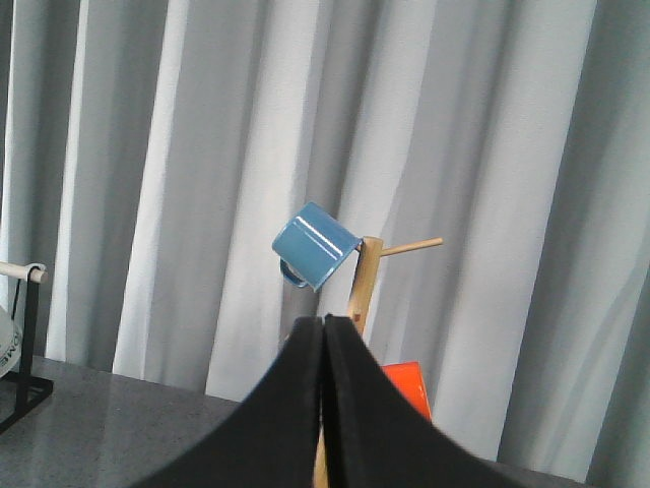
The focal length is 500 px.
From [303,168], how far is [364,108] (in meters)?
0.108

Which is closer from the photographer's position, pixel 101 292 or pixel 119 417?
pixel 119 417

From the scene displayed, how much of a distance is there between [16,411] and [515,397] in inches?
24.24

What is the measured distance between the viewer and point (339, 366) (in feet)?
0.296

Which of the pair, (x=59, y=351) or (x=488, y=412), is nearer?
(x=488, y=412)

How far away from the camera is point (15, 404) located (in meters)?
0.580

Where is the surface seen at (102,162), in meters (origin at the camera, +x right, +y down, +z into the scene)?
(-0.294, -0.093, 0.673)

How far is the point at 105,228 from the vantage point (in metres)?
0.702

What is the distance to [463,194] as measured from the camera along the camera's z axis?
2.144 ft

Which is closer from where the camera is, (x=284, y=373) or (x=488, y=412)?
(x=284, y=373)

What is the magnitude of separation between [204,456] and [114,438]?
0.595 meters

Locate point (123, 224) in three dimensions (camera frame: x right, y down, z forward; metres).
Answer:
(-0.278, -0.011, 0.703)

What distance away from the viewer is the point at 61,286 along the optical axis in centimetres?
69.1

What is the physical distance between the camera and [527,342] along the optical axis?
663 millimetres

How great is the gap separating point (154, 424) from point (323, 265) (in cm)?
31.7

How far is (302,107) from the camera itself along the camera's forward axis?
61.4 cm

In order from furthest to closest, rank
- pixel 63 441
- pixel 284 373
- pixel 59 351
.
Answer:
1. pixel 59 351
2. pixel 63 441
3. pixel 284 373

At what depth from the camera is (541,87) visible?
58.4cm

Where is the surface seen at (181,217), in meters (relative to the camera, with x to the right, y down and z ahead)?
(-0.189, -0.020, 0.672)

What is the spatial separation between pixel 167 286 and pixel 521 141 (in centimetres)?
49.3

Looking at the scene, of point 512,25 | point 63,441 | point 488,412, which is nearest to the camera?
point 63,441

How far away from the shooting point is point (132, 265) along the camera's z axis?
66.8 cm

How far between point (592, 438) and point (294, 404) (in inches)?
28.80
